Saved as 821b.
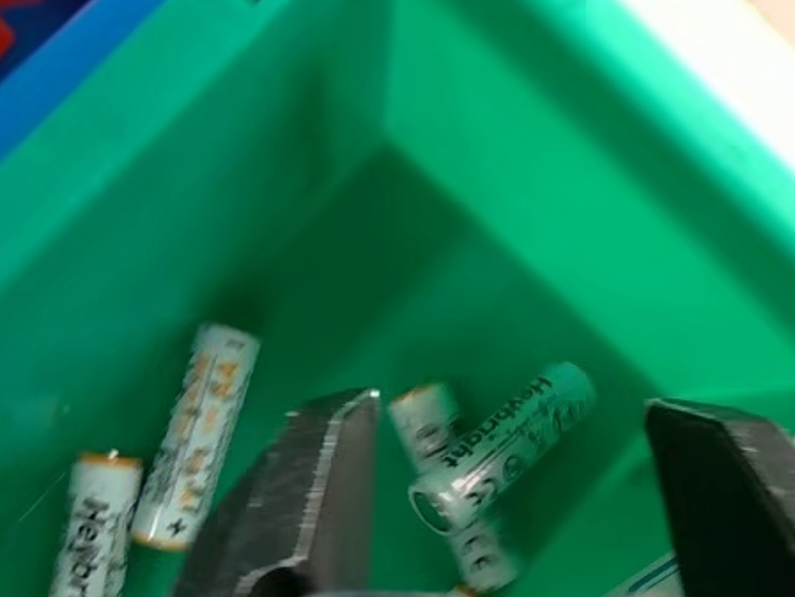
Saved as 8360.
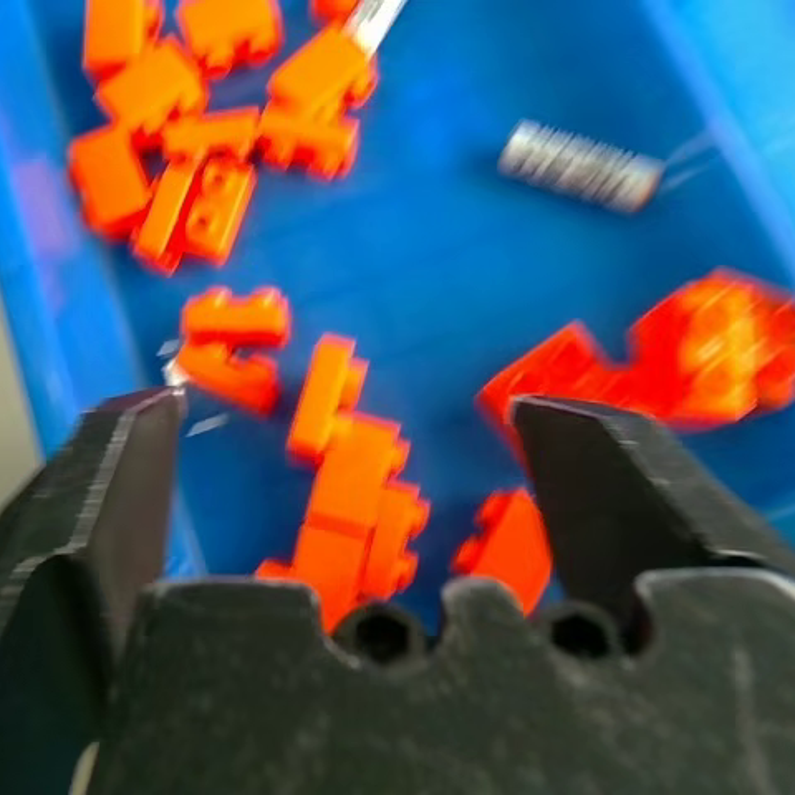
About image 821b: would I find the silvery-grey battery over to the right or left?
left
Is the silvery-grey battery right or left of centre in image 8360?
right
